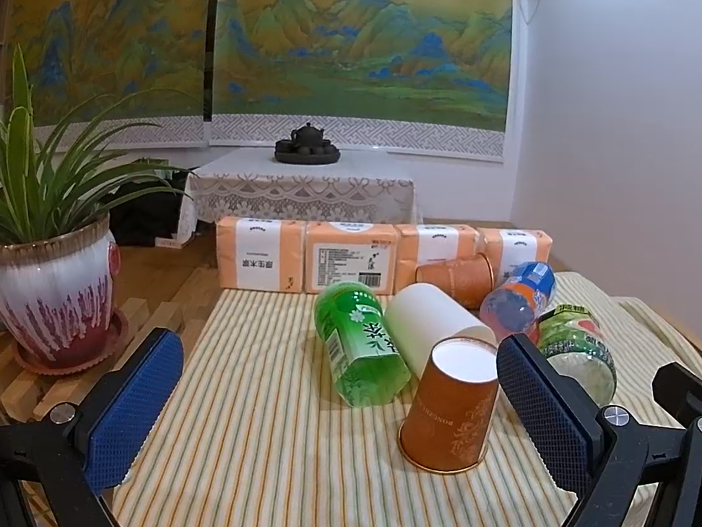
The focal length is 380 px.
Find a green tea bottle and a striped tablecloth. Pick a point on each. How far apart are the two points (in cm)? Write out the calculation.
Green tea bottle: at (361, 345), depth ≈ 28.4 cm
Striped tablecloth: at (277, 448), depth ≈ 24.0 cm
Gap in the image plane ≈ 9.3 cm
Depth gap = 28.4 − 24.0 = 4.4 cm
Total distance = √(gap in the image plane² + depth gap²) = √(9.3² + 4.4²) = 10.3 cm
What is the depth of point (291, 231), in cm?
45.5
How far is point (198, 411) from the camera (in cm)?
26.4
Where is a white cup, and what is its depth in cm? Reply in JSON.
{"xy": [441, 324], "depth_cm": 29.7}
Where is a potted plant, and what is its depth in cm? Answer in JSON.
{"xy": [48, 287], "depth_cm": 25.0}
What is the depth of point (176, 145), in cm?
174.4
